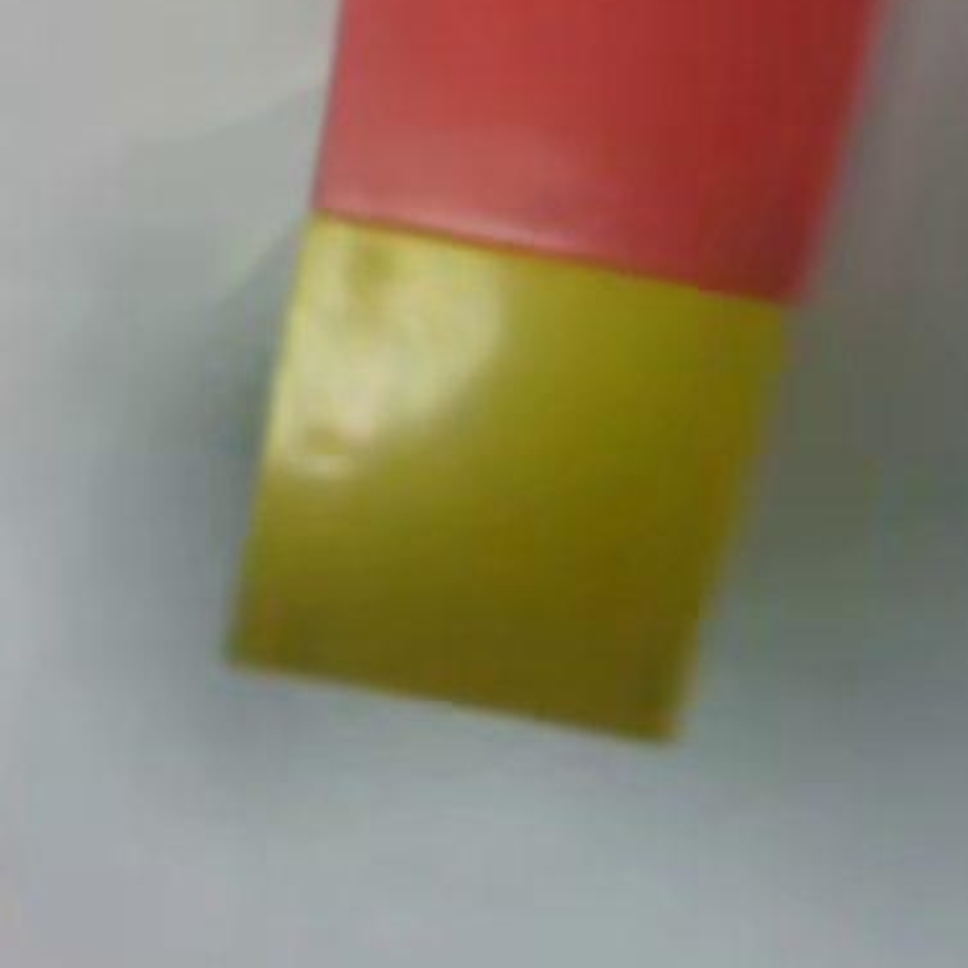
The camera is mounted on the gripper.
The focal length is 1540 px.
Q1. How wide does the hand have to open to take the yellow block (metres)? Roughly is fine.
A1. About 0.04 m

